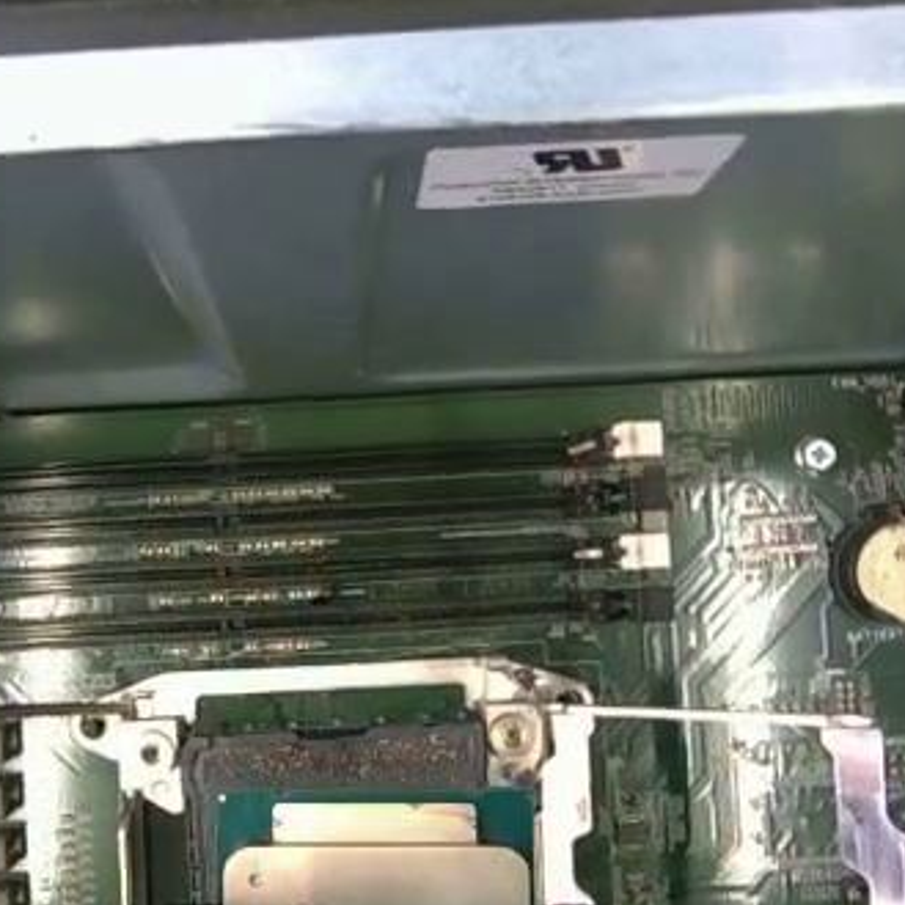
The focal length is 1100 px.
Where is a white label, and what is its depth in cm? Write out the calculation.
Location: (672, 166)
Edge pixels: (423, 179), (725, 162)
Size in the image = √((725 - 423)² + (179 - 162)²) = 302 px
Real size ≈ 3.0 cm
Distance = focal length · real size / size in the image = 1100 · 3.0 / 302 = 10.9 cm
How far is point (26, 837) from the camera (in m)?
0.22
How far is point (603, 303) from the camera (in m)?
0.17
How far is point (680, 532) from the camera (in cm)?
21.7
